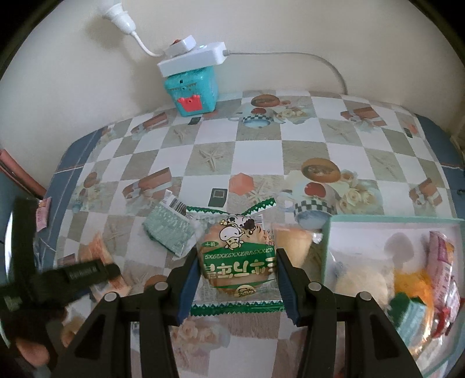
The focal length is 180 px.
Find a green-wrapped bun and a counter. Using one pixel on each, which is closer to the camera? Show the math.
Green-wrapped bun: at (237, 262), depth: about 10.3 cm
Counter: at (256, 163), depth: about 22.8 cm
Compare the depths: 10.3 < 22.8
Closer to the camera: green-wrapped bun
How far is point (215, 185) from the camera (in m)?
0.223
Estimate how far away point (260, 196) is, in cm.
20.6
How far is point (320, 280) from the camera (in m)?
0.154
